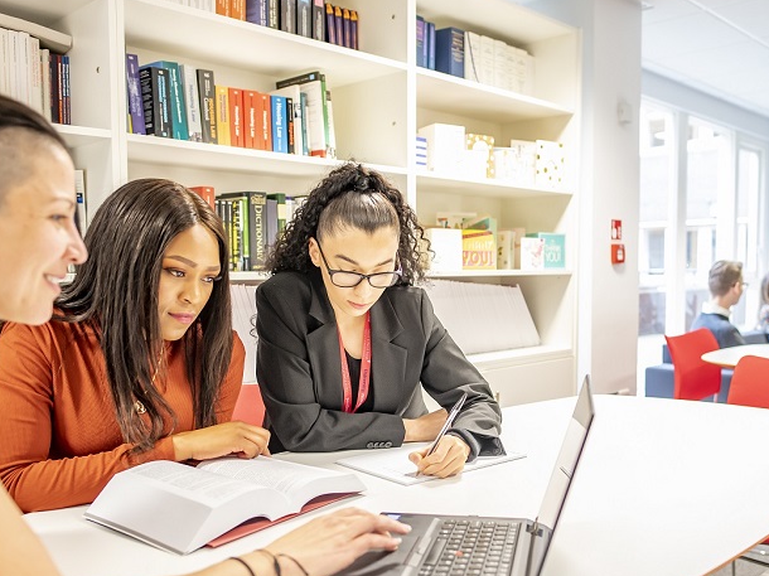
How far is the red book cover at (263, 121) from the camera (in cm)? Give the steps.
Opposite edges: (263, 93), (264, 150)
Physical span ≈ 23.1 cm
Span in pixels = √((264 - 263)² + (150 - 93)²) = 57 px
Focal length ≈ 760 px
Distance from the camera = focal length · physical span / span in pixels = 760 · 23.1 / 57 = 308.0 cm
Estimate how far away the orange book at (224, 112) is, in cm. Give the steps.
Opposite edges: (221, 85), (224, 145)
Physical span ≈ 23.2 cm
Span in pixels = √((224 - 221)² + (145 - 85)²) = 60 px
Distance from the camera = focal length · physical span / span in pixels = 760 · 23.2 / 60 = 293.9 cm
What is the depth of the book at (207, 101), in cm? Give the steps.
Opposite edges: (205, 69), (209, 143)
Physical span ≈ 28.1 cm
Span in pixels = √((209 - 205)² + (143 - 69)²) = 74 px
Distance from the camera = focal length · physical span / span in pixels = 760 · 28.1 / 74 = 288.6 cm
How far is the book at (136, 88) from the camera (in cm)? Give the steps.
Opposite edges: (130, 53), (138, 134)
Physical span ≈ 28.5 cm
Span in pixels = √((138 - 130)² + (134 - 53)²) = 81 px
Distance from the camera = focal length · physical span / span in pixels = 760 · 28.5 / 81 = 267.4 cm
